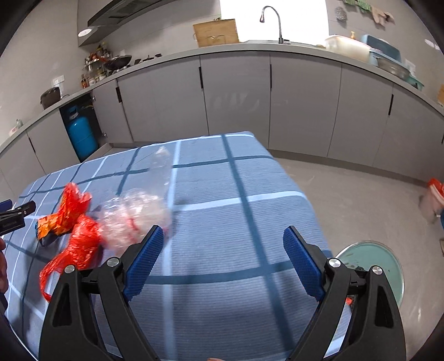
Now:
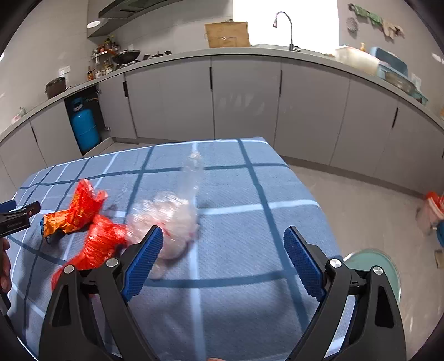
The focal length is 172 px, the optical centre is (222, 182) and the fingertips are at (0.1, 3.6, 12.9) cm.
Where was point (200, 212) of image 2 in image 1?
[177, 208]
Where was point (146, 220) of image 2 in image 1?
[116, 216]
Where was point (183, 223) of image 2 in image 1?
[153, 218]
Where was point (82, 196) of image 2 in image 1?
[68, 198]
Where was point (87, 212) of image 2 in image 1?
[73, 213]
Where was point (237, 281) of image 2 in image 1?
[210, 278]
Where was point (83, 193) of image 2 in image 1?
[69, 195]
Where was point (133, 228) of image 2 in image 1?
[104, 224]
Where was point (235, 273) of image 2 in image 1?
[208, 270]
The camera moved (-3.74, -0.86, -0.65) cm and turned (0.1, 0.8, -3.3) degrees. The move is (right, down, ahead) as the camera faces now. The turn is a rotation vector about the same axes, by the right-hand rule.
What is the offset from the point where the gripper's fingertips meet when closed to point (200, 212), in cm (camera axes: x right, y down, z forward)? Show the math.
Match in image 1: (177, 208)
Lens distortion: small
Without the rotation = (177, 208) rotated by (-0.1, -0.8, 3.3) degrees = (173, 206)
Parallax in x = 173 - 200 = -27 px
Pixels from centre = 173 - 222 = -49 px
Depth = (focal length × move right - pixels from centre × move ahead) / parallax = (172 × (-3.74) - (-49) × (-0.65)) / (-27) = (-643.28 - 31.85) / (-27) = -675.13 / (-27) = 25.0 cm
Right of the camera = (x - centre x) × depth / focal length = (200 - 222) × 25.0 / 172 = -3.2 cm
Down from the camera = (y - centre y) × depth / focal length = (212 - 182) × 25.0 / 172 = 4.4 cm
From the fingertips = (right, down, depth) - fingertips = (-3.2, 4.4, 25.0) - (0.1, 3.6, 12.9) = (-3.3, 0.8, 12.1) cm
Between the fingers? no
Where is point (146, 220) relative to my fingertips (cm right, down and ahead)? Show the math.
Match in image 1: (116, 216)
Lens distortion: too large to triangulate
Depth ≈ 15.3 cm
Right of the camera ≈ -7.4 cm
Down from the camera ≈ 3.7 cm
From the fingertips = (right, down, depth) - fingertips = (-7.4, 3.7, 15.3) - (0.1, 3.6, 12.9) = (-7.5, 0.1, 2.4) cm
Between the fingers? no
